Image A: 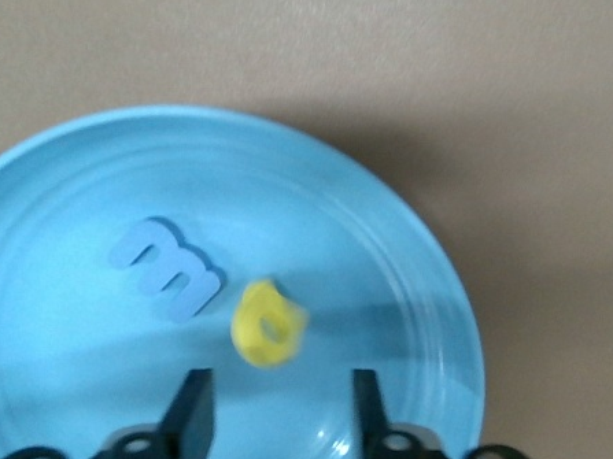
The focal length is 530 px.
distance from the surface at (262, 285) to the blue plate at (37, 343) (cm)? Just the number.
8.4
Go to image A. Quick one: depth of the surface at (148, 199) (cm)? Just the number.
17.7
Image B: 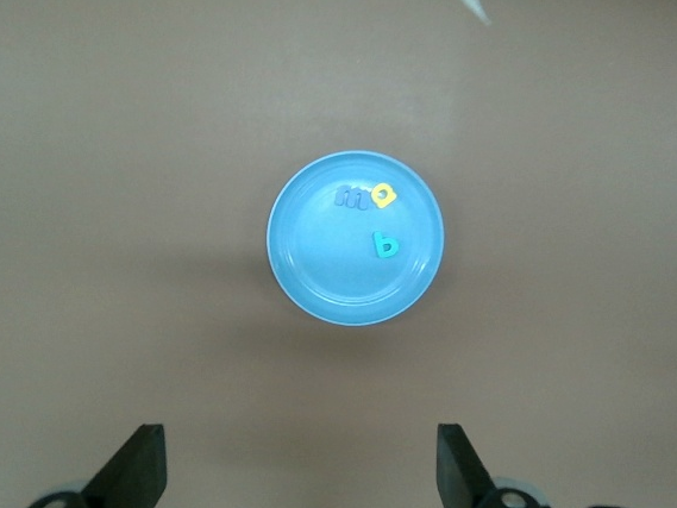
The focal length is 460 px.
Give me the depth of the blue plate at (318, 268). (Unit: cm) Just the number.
53.3
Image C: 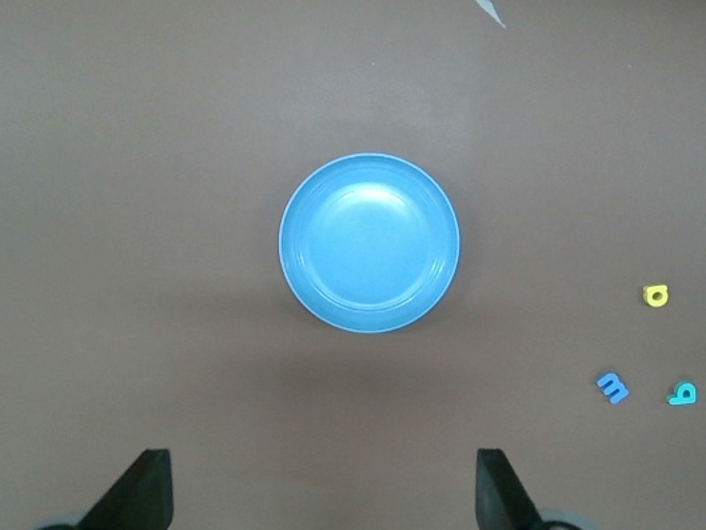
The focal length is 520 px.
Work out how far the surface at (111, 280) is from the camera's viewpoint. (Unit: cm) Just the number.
59.5
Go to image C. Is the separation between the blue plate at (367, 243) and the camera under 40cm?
No
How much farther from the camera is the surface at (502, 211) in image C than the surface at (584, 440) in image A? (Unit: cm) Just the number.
37.3
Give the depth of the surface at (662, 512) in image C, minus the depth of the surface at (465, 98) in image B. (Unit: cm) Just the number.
11.6
